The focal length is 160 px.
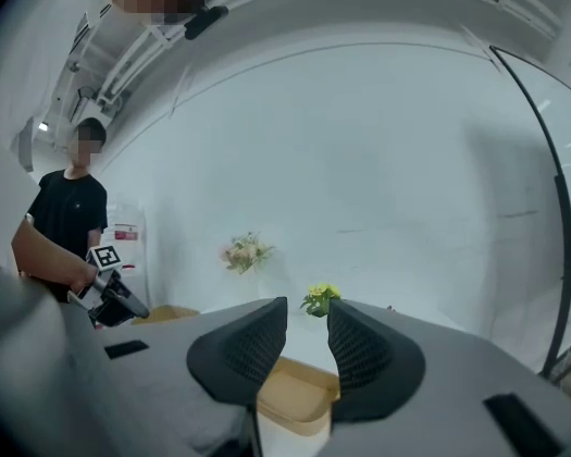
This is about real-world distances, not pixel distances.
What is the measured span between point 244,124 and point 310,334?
3.207ft

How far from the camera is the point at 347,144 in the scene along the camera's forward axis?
1.923 ft

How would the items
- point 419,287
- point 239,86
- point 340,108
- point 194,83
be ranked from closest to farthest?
point 419,287, point 340,108, point 239,86, point 194,83

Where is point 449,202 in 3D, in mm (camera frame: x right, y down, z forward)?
(612, -86, 433)

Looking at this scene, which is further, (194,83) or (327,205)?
(194,83)

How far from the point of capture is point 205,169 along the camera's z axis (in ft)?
2.770

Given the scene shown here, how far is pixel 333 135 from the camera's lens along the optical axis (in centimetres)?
60.8

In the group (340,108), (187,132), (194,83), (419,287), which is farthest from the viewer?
(194,83)

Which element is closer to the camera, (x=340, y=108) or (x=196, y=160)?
(x=340, y=108)

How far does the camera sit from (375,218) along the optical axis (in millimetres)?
536

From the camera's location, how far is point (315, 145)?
24.91 inches

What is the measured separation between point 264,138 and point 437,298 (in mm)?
1001

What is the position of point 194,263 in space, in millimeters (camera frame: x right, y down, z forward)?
(-475, 186, 818)

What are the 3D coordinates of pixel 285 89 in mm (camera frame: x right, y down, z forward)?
(-24, -739, 715)

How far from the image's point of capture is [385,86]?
0.532 metres

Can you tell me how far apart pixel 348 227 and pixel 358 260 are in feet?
0.407

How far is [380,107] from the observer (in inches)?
21.30

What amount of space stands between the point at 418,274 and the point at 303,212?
1.605 feet

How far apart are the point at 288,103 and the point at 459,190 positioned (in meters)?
0.873

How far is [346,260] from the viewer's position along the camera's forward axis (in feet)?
1.853

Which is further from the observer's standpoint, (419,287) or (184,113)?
(184,113)

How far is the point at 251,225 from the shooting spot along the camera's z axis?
0.709 metres

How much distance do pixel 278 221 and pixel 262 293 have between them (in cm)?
30.4
